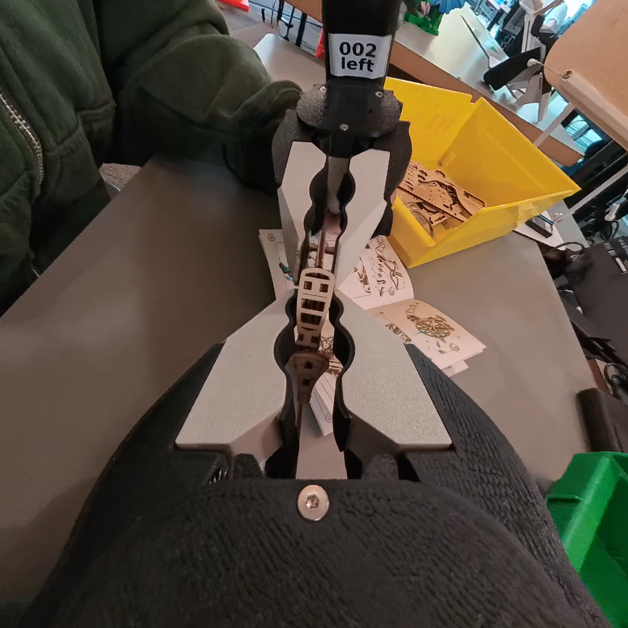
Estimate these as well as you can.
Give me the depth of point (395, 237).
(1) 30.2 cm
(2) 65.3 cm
1
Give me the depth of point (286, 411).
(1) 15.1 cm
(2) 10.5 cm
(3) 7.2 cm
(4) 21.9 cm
3
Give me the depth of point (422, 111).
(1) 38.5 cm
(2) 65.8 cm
1
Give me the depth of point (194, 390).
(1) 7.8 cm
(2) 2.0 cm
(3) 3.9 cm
1
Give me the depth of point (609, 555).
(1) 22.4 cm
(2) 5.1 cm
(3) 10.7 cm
1
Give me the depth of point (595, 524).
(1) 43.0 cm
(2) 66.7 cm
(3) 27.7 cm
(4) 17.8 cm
4
